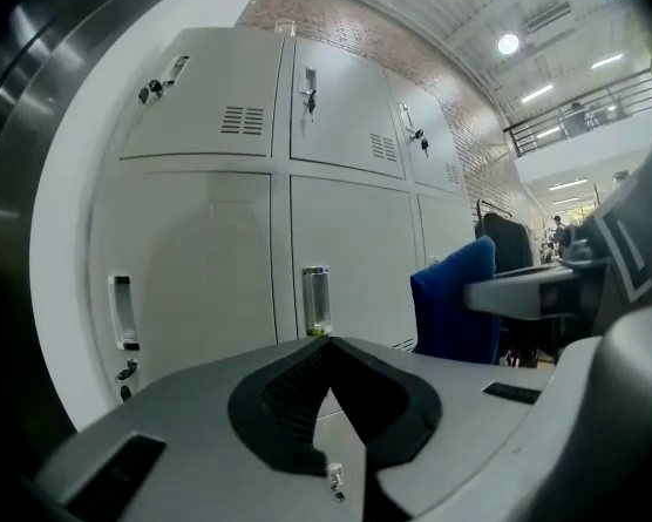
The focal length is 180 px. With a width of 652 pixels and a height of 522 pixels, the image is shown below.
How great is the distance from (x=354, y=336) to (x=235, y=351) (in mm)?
189

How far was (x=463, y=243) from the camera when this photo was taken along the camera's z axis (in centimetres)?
43.3

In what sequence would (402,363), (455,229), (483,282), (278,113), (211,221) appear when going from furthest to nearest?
(455,229)
(278,113)
(211,221)
(483,282)
(402,363)

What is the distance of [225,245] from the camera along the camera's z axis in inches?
8.85

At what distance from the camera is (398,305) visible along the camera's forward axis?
1.076 ft

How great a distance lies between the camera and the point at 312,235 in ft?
0.887

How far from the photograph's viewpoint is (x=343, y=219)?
0.290m

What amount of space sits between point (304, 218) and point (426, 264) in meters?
0.284

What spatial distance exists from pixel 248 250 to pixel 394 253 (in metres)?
0.259

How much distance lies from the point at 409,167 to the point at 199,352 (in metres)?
0.535

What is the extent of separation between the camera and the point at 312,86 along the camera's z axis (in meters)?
0.276

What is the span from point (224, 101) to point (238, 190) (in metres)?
0.184

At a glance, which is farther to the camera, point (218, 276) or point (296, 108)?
point (296, 108)

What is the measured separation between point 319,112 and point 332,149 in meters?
0.092

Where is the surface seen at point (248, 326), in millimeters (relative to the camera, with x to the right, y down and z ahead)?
(-109, 93, 233)

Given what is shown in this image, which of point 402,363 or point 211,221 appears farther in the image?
point 211,221

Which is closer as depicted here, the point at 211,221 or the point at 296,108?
the point at 211,221

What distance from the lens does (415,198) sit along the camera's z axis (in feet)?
1.180

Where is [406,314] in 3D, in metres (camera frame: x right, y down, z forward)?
(0.162, 0.112, 0.336)

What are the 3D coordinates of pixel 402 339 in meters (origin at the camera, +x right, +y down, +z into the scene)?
(0.155, 0.163, 0.332)

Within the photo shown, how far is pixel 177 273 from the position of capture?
20.0cm

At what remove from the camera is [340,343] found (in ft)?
0.321

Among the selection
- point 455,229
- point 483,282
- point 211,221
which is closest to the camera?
point 483,282
